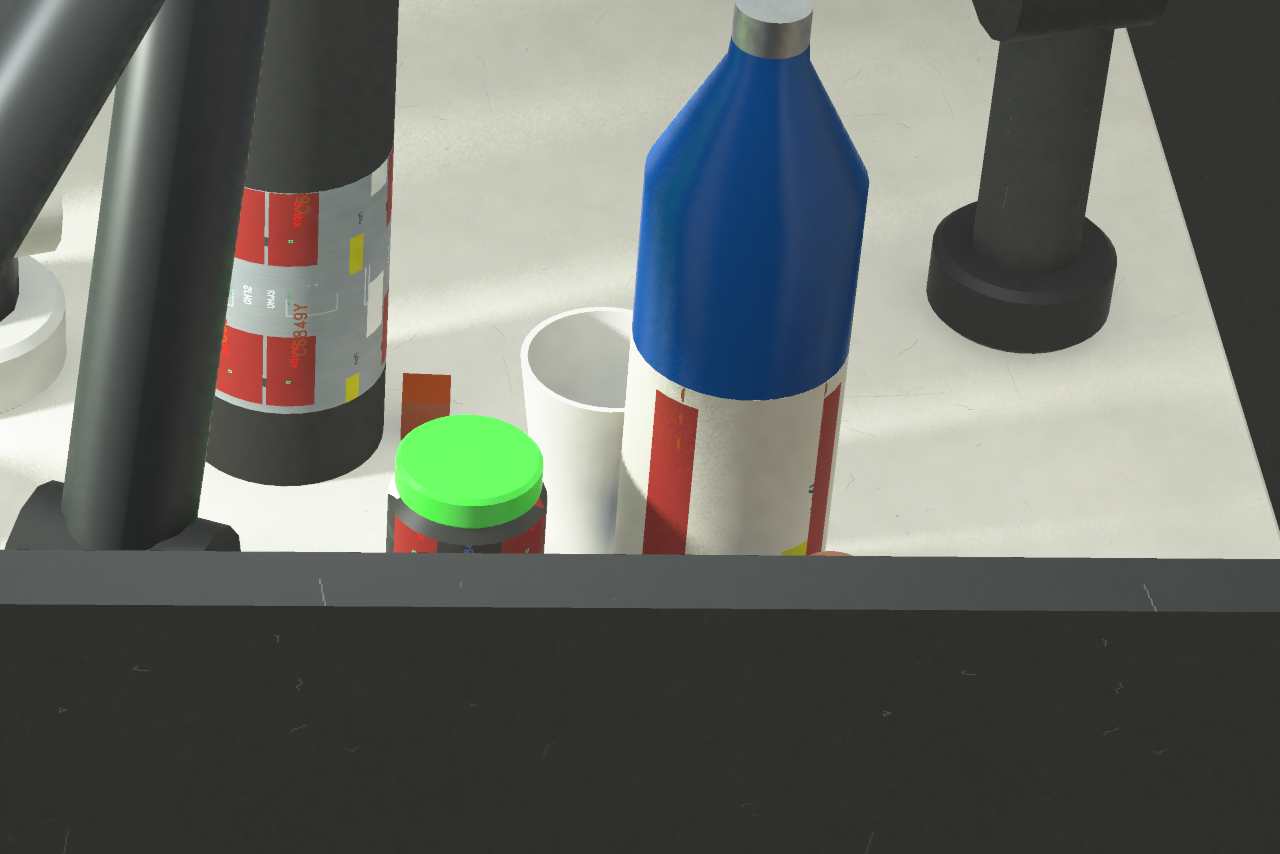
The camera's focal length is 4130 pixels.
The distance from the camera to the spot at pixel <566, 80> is 2.1 meters.
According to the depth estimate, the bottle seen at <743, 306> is 1.6 meters from the camera.
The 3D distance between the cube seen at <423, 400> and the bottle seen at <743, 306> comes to 0.3 meters.
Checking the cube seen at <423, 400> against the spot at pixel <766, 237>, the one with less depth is the spot at pixel <766, 237>.
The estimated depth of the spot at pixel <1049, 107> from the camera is 1.9 meters.
